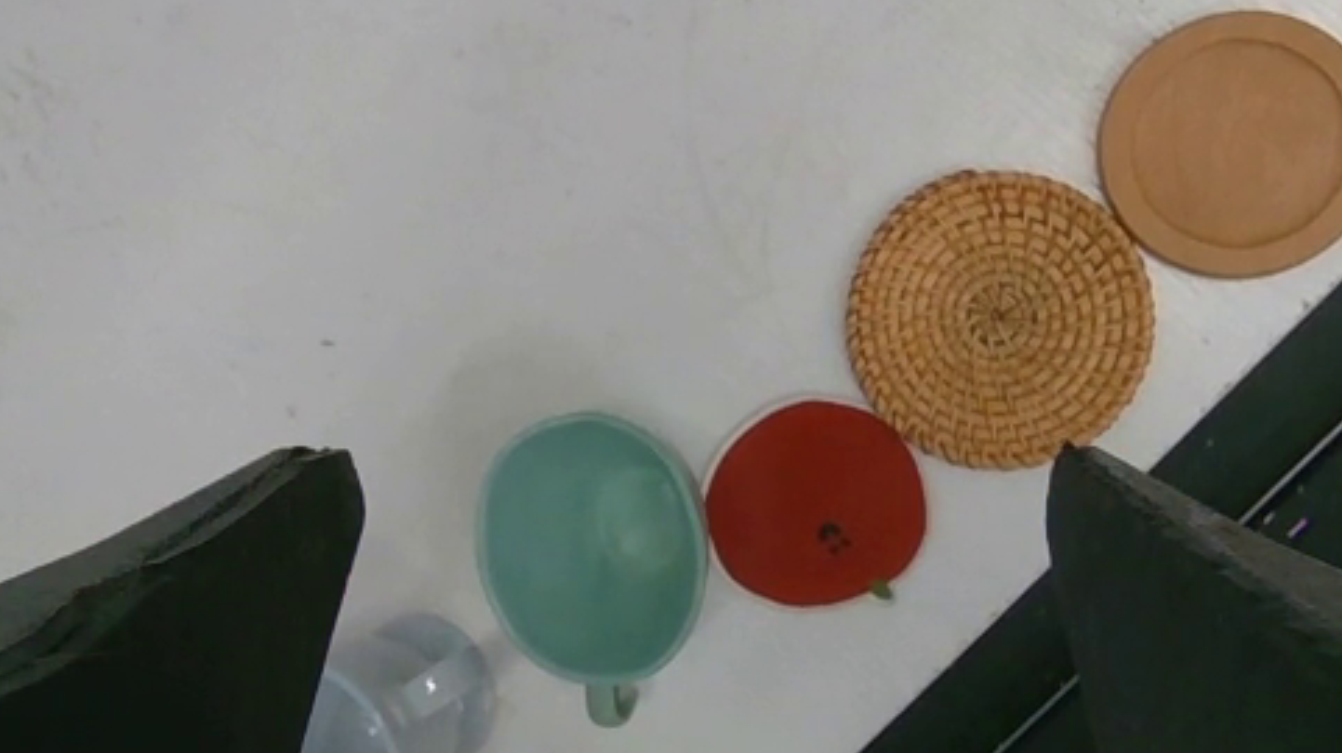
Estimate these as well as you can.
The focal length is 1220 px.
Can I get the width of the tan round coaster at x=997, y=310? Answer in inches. about 4.2 inches
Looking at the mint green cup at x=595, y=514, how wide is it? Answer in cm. about 9.2 centimetres
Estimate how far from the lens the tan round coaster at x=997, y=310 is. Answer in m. about 0.435 metres
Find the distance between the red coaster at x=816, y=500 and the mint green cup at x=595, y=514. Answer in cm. about 8.7 centimetres
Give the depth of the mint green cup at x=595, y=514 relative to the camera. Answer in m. about 0.477 metres
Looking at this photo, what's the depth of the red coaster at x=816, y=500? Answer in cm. about 46.1 centimetres
